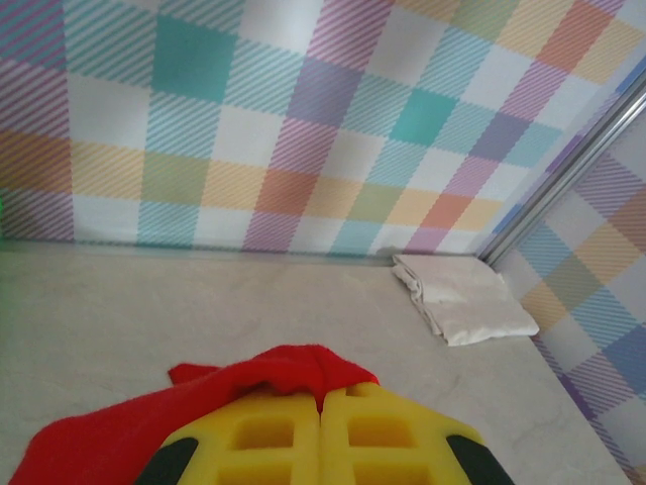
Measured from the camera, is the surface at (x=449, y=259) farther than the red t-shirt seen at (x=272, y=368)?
Yes.

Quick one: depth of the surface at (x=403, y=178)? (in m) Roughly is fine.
Roughly 0.70 m.

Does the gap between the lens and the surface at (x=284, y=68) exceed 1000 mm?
No.

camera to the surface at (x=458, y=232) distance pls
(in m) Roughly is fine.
Roughly 0.87 m.

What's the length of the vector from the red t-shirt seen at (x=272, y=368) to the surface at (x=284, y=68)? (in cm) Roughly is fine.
Roughly 49 cm.

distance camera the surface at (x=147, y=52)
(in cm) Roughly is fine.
Roughly 45 cm.

